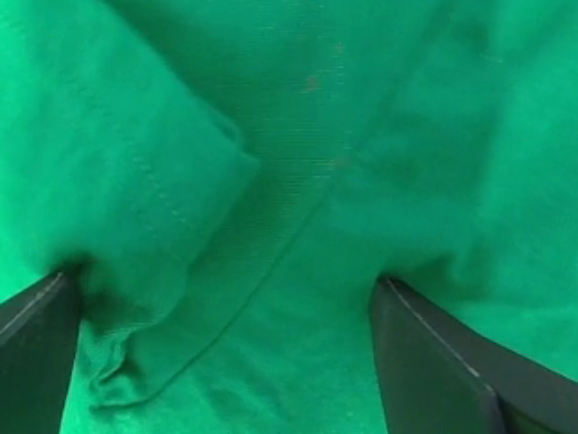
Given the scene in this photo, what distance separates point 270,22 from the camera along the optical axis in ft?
0.445

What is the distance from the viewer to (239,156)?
145 mm

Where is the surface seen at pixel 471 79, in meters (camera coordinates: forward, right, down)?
(0.138, 0.035, -0.027)

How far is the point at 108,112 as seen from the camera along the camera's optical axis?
145 millimetres

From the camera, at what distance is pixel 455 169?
142 mm

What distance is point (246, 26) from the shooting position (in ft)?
0.448

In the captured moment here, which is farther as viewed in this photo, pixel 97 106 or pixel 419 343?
pixel 97 106

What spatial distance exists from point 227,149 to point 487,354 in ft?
0.223

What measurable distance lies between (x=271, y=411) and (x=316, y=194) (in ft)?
0.173

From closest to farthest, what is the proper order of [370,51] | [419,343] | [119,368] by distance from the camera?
[419,343] → [370,51] → [119,368]

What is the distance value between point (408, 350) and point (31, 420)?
0.065 meters

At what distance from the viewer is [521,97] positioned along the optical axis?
0.451ft

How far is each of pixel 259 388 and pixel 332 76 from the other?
2.79 inches

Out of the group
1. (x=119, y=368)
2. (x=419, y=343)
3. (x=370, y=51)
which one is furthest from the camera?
(x=119, y=368)

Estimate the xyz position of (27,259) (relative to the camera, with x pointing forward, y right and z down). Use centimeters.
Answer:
(15.5, -5.9, 1.0)

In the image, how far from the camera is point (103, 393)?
16.2 cm

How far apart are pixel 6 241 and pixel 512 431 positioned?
4.71 inches

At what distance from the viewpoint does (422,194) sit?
0.144 metres

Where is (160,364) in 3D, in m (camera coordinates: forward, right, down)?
(0.158, -0.029, 0.034)

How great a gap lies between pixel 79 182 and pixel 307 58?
0.056m

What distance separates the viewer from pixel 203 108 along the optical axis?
0.144 m

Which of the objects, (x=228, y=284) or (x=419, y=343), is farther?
(x=228, y=284)

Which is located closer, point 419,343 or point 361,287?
point 419,343
